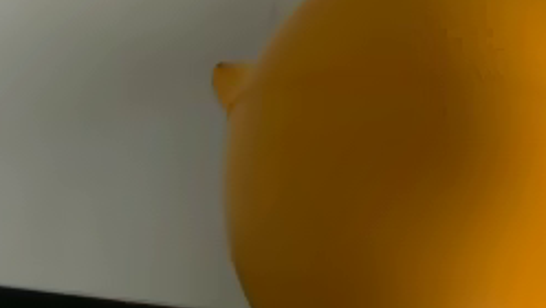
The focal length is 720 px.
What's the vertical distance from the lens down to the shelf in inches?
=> 7.9
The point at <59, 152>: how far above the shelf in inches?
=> 0.0
